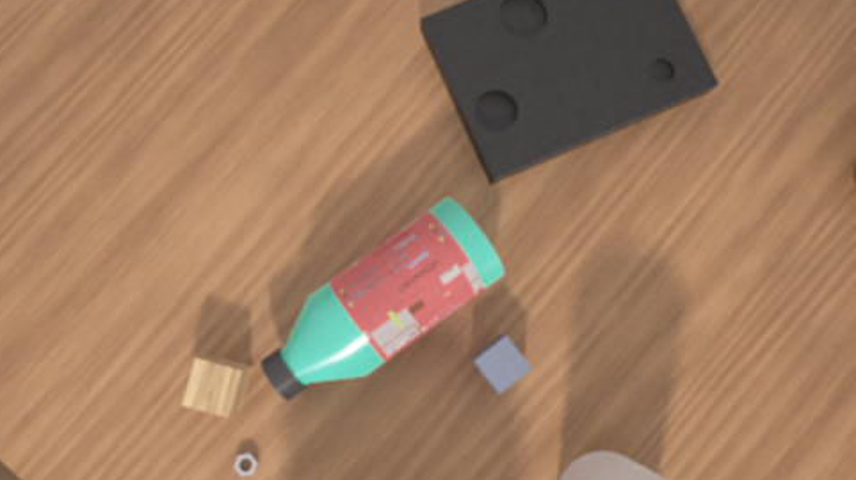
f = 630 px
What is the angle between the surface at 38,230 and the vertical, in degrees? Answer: around 90 degrees
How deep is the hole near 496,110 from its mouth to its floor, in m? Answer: around 0.01 metres
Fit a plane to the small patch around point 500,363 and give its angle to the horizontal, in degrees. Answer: around 0 degrees
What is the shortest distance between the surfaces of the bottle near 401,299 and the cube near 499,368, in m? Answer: around 0.03 metres
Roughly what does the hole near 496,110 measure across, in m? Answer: around 0.03 metres
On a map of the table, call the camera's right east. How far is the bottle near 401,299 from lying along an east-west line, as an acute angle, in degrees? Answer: around 36 degrees
